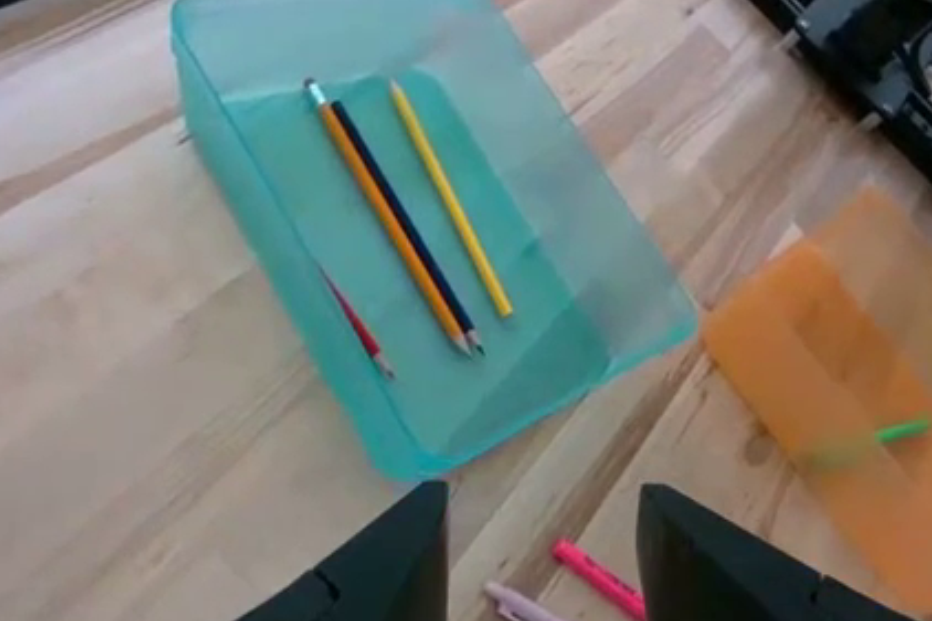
Query: is the pink pen at pixel (581, 564) on the gripper's right side
Result: yep
Query: Give me the side offset to the yellow pencil at pixel (400, 98), measured from the fingertips. No need to be exact.
Result: 7 cm left
Query: how far ahead along the gripper direction is the pink pen at pixel (581, 564)
No need to be exact.
Result: about 23 cm
Query: Please estimate how far the yellow pencil at pixel (400, 98) lies ahead of the gripper tips along its pointing axis. No need to be exact.
Result: about 39 cm
Query: Where is the yellow pencil at pixel (400, 98) vertically relative to where my hand is pointing, in the wrist camera image? No need to be exact.
Result: 8 cm up
